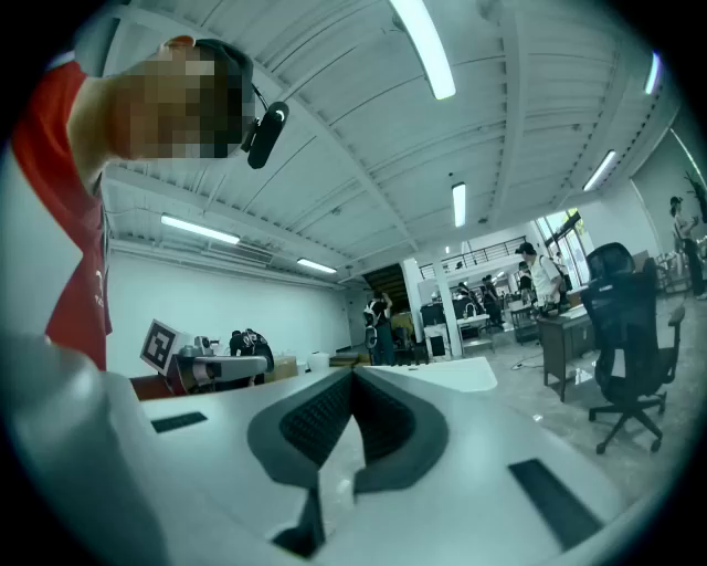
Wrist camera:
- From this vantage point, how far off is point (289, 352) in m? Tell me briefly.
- Somewhere near 3.98 meters.
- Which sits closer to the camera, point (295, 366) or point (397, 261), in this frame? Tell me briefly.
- Point (295, 366) is nearer.
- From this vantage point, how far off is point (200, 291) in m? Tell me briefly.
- I'd say 2.61 meters.
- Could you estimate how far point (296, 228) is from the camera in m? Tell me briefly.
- Somewhere near 2.85 meters.
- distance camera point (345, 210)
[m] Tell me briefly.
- It's roughly 2.62 meters from the lens.
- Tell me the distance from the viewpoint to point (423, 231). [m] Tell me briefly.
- That's 3.61 meters.
